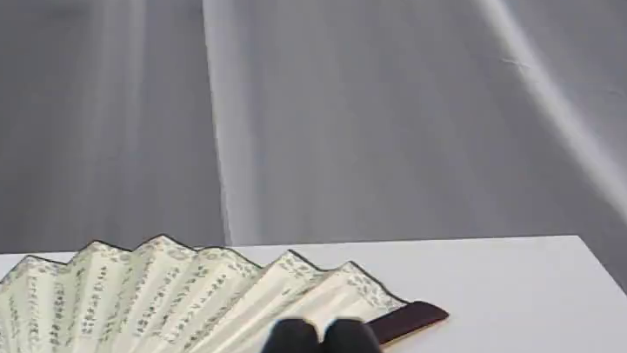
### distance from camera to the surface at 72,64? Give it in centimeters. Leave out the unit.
146.8

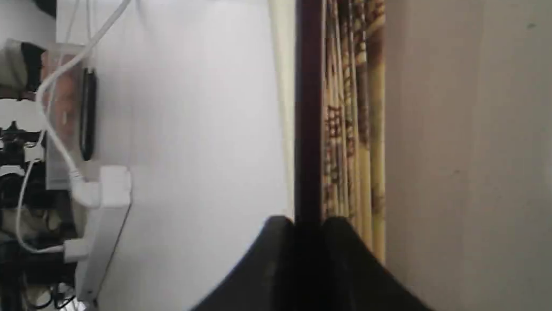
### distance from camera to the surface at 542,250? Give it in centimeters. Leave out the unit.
10.9

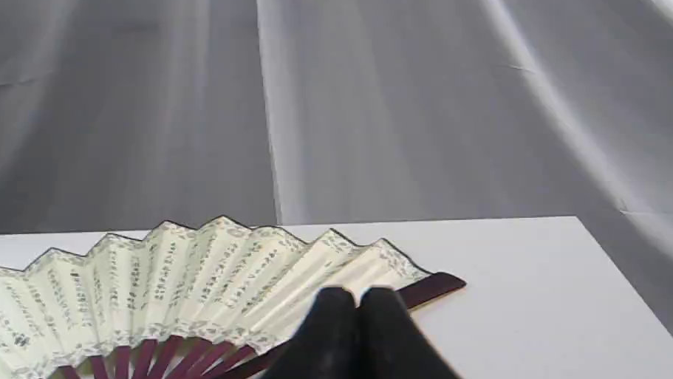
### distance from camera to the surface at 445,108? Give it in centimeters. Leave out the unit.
142.1

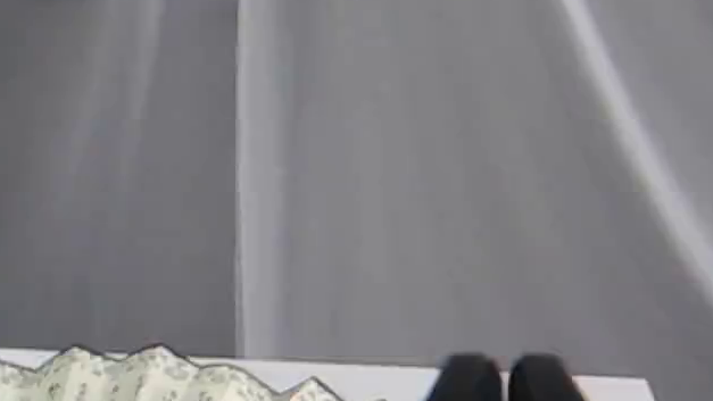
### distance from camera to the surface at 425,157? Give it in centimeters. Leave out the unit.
152.6

